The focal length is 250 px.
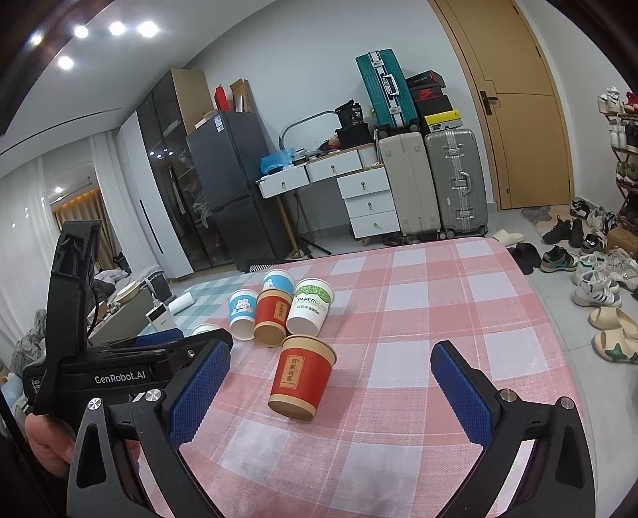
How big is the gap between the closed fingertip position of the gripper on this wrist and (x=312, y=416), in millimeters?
162

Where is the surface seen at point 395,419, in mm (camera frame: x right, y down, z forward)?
(70, 154, 222)

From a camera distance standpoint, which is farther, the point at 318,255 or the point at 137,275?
the point at 318,255

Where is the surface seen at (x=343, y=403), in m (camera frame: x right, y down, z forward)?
(0.016, 0.153, 0.263)

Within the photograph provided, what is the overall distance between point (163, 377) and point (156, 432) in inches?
2.66

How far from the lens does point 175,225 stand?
8.059ft

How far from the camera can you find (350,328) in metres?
0.386

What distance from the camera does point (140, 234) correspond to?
2611 millimetres

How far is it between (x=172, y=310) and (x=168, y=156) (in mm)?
2175

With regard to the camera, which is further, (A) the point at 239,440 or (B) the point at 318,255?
(B) the point at 318,255

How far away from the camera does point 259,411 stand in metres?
0.282

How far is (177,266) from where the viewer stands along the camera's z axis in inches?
109.30

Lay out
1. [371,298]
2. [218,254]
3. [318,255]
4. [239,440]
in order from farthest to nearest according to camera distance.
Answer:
[218,254], [318,255], [371,298], [239,440]

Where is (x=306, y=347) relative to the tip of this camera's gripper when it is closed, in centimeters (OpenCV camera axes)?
(-2.8, 4.7, 14.6)

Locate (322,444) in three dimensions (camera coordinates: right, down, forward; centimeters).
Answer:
(-0.8, 18.3, 21.9)

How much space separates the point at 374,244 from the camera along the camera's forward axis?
193.1cm

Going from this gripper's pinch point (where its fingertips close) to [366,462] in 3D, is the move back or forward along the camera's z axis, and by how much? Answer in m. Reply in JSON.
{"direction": "forward", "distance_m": 0.058}

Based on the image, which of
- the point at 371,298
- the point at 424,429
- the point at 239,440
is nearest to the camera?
the point at 424,429

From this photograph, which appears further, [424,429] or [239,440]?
[239,440]

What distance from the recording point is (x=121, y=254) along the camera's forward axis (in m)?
2.568

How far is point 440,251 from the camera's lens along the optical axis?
0.515m

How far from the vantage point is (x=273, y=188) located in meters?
1.806

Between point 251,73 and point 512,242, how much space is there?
275.1cm

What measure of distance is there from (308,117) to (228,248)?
4.775 feet

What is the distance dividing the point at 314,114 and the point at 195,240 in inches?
73.32

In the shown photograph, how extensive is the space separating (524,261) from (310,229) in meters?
1.935

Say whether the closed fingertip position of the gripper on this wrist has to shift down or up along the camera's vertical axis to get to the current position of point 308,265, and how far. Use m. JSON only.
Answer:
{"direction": "up", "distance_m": 0.063}
